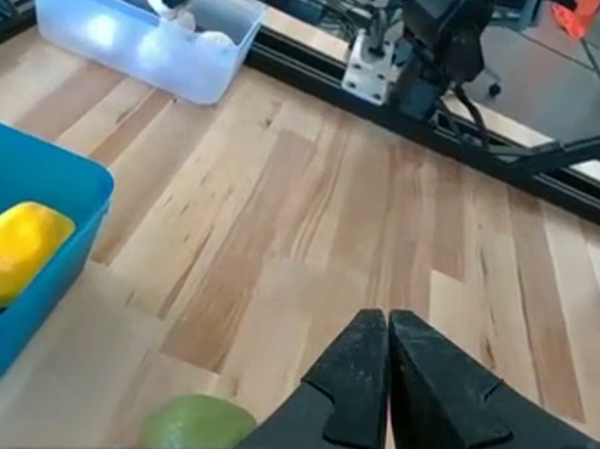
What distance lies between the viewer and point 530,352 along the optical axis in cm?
43.8

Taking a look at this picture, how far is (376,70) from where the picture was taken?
0.67 meters

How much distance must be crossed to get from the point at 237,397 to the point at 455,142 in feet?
1.34

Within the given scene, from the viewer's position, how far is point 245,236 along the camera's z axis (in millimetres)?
427

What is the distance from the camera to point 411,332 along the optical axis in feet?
0.30

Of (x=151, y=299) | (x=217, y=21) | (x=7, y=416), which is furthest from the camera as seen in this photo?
(x=217, y=21)

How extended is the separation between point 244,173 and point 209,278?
0.412ft

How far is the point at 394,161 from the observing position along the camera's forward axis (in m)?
0.58

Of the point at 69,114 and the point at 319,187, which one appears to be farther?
the point at 319,187

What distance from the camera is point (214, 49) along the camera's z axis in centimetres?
51.1

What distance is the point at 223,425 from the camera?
26.7 cm

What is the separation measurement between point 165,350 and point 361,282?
0.16m

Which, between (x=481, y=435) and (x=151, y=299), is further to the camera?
(x=151, y=299)

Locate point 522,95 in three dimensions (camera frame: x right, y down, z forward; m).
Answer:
(1.218, -0.708, 3.033)

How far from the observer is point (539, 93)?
314.8 centimetres

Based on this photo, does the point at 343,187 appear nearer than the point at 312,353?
No

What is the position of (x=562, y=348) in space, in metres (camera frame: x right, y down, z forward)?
(0.219, 0.103, 0.454)

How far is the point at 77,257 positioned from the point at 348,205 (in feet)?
0.82

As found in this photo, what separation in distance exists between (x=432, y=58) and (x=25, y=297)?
453 mm

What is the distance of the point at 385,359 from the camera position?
0.267 feet

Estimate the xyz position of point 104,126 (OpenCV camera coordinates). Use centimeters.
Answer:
(-15.5, -7.8, 46.5)

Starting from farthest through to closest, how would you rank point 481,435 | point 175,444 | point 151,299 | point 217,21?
point 217,21 > point 151,299 > point 175,444 > point 481,435

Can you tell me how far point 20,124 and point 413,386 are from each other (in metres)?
0.43
